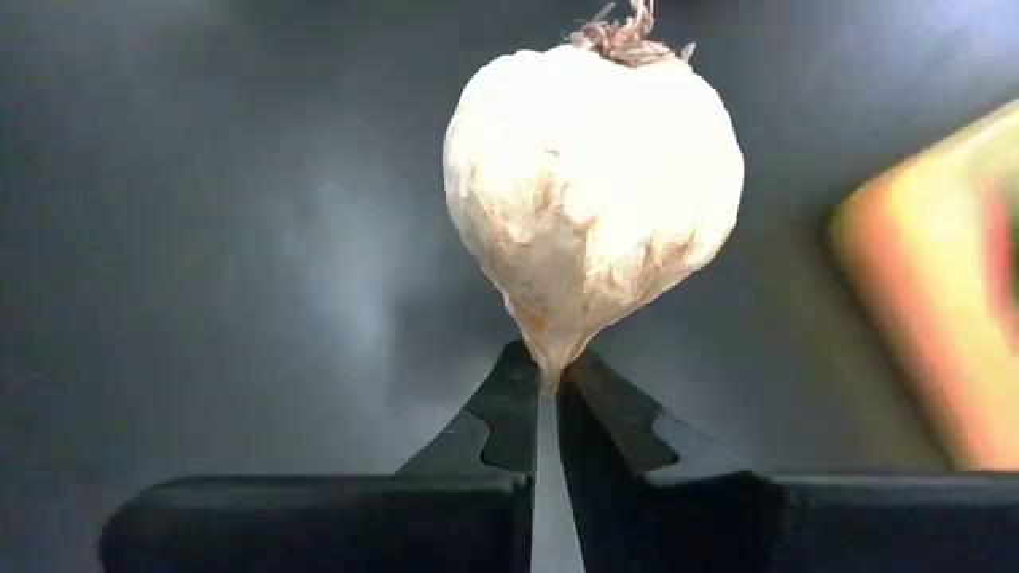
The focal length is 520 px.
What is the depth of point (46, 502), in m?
0.226
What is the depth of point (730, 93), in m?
0.229
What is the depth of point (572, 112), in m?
0.086
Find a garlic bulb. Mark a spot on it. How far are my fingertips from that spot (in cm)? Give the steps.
Where the fingertips would meet: at (556, 370), depth: about 10.9 cm
Garlic bulb: at (594, 183), depth: about 8.4 cm
Ahead = object depth - fingertip depth = 8.4 - 10.9 = -2.5 cm
Right of the fingertips: about 0.4 cm
Down from the fingertips: about -3.4 cm
Distance = sqrt(ahead^2 + right^2 + down^2) = sqrt((-2.5)^2 + 0.4^2 + (-3.4)^2) = 4.2 cm
